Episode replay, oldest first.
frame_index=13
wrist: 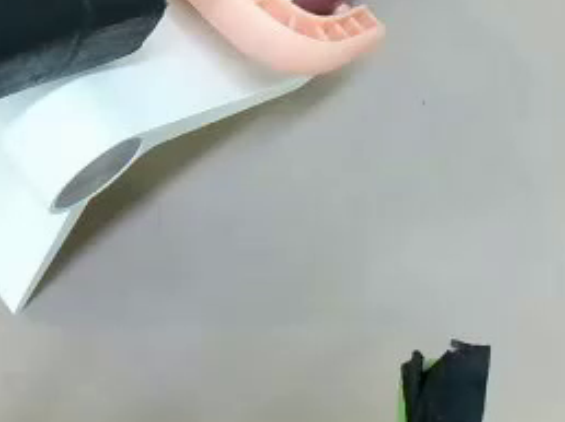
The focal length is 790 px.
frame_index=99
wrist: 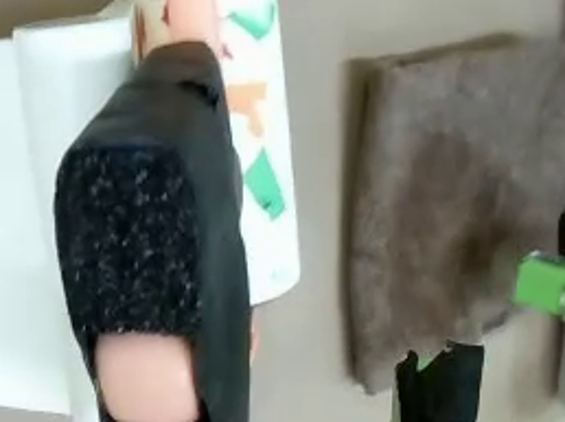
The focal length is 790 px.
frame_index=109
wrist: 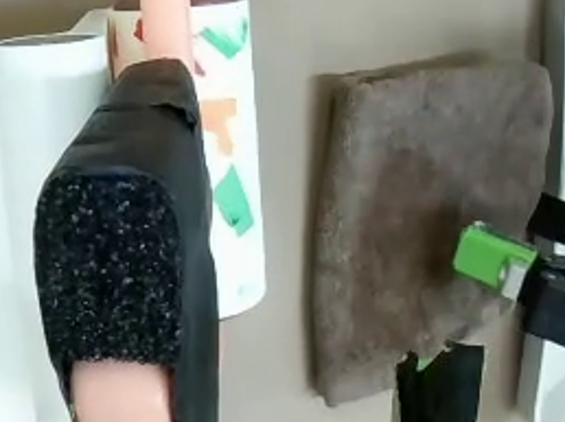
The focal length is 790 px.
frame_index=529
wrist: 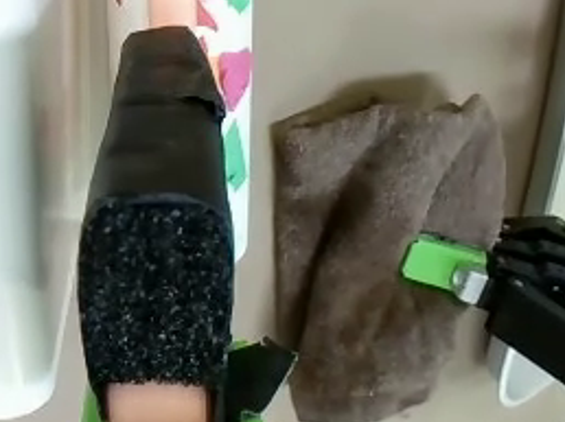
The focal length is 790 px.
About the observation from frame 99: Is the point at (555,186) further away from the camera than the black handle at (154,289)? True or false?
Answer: True.
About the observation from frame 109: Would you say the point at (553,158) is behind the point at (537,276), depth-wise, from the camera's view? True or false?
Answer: True.
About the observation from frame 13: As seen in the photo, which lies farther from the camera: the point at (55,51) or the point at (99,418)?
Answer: The point at (99,418).
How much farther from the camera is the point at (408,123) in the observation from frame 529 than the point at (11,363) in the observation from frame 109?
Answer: 15.2 cm.
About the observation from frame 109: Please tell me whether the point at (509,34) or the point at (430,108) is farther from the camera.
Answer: The point at (509,34).
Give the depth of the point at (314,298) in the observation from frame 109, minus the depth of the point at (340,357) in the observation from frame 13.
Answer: 13.5 cm.
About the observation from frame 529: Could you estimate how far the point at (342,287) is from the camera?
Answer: 36.3 cm.
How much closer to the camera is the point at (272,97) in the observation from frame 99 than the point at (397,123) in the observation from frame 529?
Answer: 10.9 cm.
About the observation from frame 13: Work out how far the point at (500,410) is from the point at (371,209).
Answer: 7.6 cm.
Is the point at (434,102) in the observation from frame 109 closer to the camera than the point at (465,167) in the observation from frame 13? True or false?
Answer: False.
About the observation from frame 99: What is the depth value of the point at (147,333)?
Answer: 11.3 cm.
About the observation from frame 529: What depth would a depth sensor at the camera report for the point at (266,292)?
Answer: 37.0 cm.
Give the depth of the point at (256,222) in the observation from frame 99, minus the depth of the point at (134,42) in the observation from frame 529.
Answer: 8.9 cm.
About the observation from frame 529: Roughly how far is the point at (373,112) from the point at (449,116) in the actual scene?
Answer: 3.5 cm.
